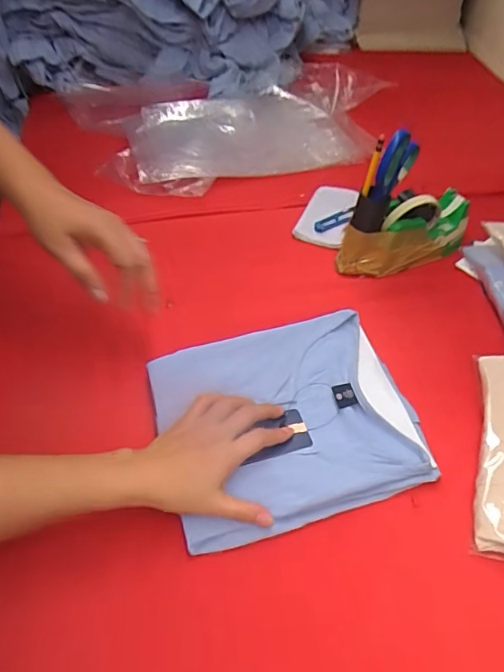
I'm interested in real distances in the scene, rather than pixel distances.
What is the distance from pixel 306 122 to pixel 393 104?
225 mm

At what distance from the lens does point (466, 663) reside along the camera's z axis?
398mm

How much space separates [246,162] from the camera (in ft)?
2.915

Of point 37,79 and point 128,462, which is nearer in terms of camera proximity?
point 128,462

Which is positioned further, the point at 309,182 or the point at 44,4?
the point at 44,4

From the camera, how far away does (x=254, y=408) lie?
48.5 cm

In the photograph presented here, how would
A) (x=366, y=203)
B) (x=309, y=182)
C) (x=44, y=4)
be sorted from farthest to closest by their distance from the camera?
(x=44, y=4)
(x=309, y=182)
(x=366, y=203)

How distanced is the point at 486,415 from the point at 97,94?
39.48 inches

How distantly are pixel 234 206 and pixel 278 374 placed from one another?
0.347m

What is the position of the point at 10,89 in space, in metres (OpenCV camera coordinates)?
(-0.480, -0.490, 0.973)

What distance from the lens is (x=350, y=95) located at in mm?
1010

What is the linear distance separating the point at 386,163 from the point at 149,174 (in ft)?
1.384

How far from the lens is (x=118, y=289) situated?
52.0cm

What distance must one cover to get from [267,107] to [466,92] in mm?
427

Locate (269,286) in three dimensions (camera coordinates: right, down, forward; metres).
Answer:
(0.024, -0.071, 0.696)

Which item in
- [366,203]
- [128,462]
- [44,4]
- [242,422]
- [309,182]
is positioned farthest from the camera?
[44,4]

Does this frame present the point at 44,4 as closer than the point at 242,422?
No

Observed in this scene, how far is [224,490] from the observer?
448 mm

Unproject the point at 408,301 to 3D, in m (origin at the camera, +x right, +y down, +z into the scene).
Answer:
(0.207, -0.046, 0.648)

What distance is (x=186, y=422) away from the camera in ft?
1.553

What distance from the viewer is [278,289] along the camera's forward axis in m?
0.691

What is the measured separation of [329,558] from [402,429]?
5.83 inches

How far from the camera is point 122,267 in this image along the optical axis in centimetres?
49.9
